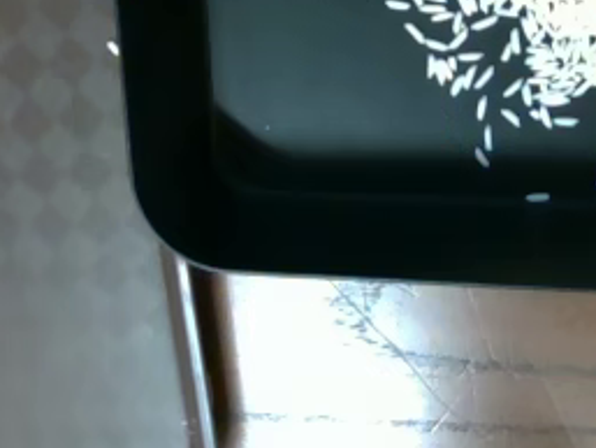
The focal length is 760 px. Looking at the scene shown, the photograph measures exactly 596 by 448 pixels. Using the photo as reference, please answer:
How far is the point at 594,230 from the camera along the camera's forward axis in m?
0.211

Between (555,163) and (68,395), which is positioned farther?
(68,395)

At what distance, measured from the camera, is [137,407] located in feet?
0.878

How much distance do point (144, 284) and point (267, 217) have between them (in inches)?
2.11

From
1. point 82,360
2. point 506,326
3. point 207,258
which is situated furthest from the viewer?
point 82,360

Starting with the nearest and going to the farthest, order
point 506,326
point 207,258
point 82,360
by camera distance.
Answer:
point 207,258 < point 506,326 < point 82,360

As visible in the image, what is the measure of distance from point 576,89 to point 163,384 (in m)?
0.163

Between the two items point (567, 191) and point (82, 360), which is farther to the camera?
point (82, 360)

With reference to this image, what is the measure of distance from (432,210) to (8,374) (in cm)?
16.6

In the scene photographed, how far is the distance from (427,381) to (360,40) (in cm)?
11.1

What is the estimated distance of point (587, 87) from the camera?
204mm

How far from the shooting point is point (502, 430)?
246 millimetres

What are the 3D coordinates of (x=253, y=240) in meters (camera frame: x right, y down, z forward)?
(-0.013, 0.004, 0.214)

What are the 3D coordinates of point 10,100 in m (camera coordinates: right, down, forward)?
(-0.092, -0.040, 0.239)

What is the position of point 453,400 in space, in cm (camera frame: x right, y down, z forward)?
(5.0, 5.7, 24.6)

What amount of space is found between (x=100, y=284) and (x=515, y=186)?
0.452ft

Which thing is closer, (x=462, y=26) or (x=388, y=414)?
(x=462, y=26)

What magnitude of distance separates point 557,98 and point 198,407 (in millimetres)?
151

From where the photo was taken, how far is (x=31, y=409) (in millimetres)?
278

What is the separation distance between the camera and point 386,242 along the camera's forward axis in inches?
8.36

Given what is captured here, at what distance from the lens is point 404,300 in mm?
238

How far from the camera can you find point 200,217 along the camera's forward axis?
21.5 centimetres

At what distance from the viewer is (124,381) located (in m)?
0.265
